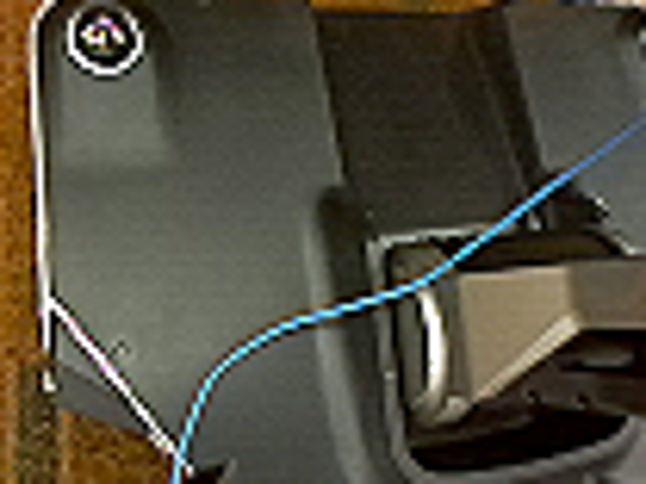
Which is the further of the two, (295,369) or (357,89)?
(357,89)

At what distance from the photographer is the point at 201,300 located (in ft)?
1.297

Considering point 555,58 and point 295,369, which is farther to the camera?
point 555,58

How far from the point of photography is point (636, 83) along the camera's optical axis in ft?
1.860

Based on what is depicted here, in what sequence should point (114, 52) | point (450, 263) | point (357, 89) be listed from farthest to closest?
point (357, 89) → point (114, 52) → point (450, 263)

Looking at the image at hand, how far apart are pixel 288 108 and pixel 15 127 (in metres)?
0.404

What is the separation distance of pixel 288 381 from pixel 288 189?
0.143 meters

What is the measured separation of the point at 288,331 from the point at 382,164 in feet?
0.577

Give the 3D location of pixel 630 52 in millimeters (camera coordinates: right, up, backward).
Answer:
(307, 190, -572)

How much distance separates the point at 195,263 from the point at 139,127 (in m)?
0.111

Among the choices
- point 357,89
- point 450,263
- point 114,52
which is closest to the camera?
point 450,263

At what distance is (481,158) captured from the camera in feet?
1.719

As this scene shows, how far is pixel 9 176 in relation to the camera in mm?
659

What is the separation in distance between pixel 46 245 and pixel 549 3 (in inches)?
19.85

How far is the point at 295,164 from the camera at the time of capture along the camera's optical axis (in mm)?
437

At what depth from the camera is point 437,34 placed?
0.559 m

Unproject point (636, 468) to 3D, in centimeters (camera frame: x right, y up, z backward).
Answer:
(25.5, -18.5, -46.2)

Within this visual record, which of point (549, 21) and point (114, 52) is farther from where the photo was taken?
point (549, 21)

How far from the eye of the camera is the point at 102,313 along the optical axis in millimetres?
381

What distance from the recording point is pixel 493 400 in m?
0.327

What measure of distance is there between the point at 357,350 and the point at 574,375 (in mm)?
153

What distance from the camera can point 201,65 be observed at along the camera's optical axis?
44.0 cm

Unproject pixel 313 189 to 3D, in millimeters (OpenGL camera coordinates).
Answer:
(-7, 41, -434)
